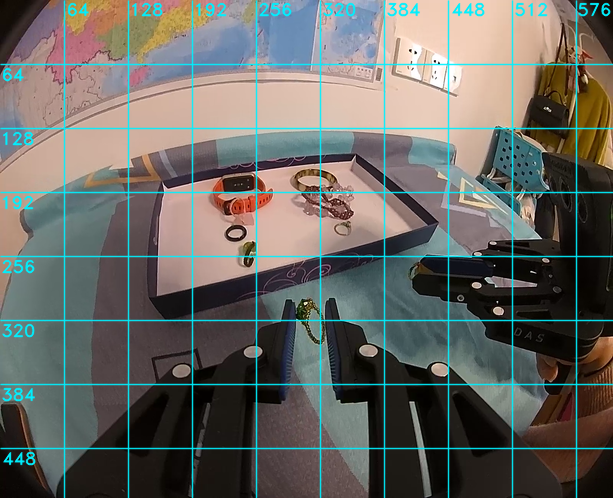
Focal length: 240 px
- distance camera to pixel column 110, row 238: 21.1 cm
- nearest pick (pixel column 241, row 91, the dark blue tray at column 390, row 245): The dark blue tray at column 390, row 245
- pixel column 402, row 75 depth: 36.5 cm
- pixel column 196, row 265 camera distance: 20.3 cm
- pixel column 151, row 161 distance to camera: 28.6 cm
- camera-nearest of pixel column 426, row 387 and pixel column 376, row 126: Pixel column 426, row 387
